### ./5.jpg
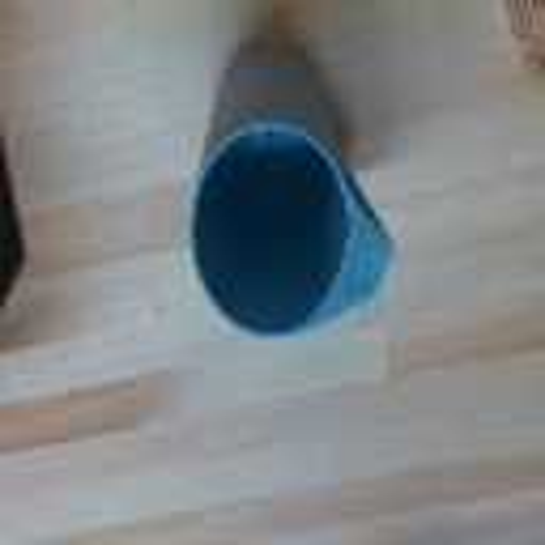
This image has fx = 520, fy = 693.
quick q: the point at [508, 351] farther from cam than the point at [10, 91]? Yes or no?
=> Yes.
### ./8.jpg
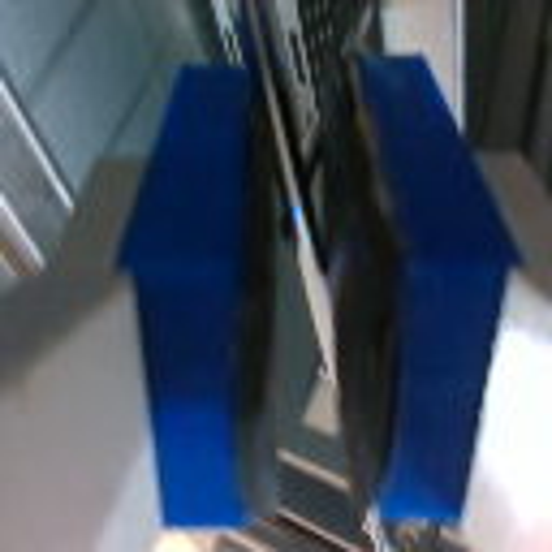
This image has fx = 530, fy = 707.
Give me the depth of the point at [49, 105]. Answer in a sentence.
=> The z-distance from the camera to the point at [49, 105] is 14.1 cm.
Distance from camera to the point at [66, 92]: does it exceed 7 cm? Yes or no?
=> Yes.
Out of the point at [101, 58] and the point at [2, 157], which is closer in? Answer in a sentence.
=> Measured from the camera, the closer of the point at [101, 58] and the point at [2, 157] is the point at [2, 157].
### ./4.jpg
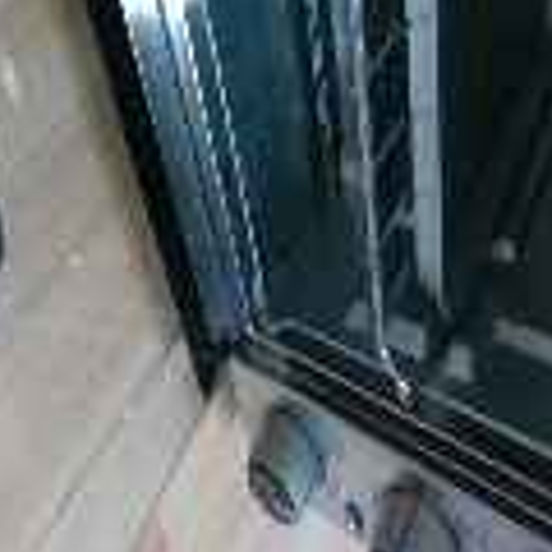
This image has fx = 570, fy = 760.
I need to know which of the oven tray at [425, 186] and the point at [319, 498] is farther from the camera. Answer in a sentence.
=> Comparing the oven tray at [425, 186] with the point at [319, 498], the object at greater depth is the point at [319, 498].
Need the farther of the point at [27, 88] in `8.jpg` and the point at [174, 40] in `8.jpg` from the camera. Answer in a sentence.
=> Out of the point at [27, 88] in `8.jpg` and the point at [174, 40] in `8.jpg`, the one further from the camera is the point at [174, 40] in `8.jpg`.
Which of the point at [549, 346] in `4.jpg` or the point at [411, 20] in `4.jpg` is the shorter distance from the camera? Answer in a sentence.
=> Between the point at [549, 346] in `4.jpg` and the point at [411, 20] in `4.jpg`, the one closer to the camera is the point at [411, 20] in `4.jpg`.
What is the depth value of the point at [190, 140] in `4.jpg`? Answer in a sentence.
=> Judging by eye, the point at [190, 140] in `4.jpg` is 22.2 cm from the camera.
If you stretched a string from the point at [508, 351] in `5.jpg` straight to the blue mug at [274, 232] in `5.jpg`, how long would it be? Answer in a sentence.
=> The 3D distance between the point at [508, 351] in `5.jpg` and the blue mug at [274, 232] in `5.jpg` comes to 20.1 cm.
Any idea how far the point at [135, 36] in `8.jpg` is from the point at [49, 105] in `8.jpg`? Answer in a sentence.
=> Taking depth into account, the point at [135, 36] in `8.jpg` and the point at [49, 105] in `8.jpg` are 3.5 cm apart.
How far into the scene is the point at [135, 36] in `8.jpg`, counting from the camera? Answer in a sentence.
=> The point at [135, 36] in `8.jpg` is at a depth of 16.3 cm.
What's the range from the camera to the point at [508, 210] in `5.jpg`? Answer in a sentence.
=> The point at [508, 210] in `5.jpg` lies at roughly 36.5 cm from the camera.
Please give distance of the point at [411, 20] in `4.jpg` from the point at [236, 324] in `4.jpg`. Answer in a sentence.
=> A string stretched from the point at [411, 20] in `4.jpg` to the point at [236, 324] in `4.jpg` would measure 13.2 cm.
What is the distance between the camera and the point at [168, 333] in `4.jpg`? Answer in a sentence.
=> The point at [168, 333] in `4.jpg` is at a depth of 26.3 cm.
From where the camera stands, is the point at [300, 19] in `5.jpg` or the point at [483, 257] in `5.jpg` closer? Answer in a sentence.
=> Between the point at [300, 19] in `5.jpg` and the point at [483, 257] in `5.jpg`, the one that comes first in depth is the point at [300, 19] in `5.jpg`.
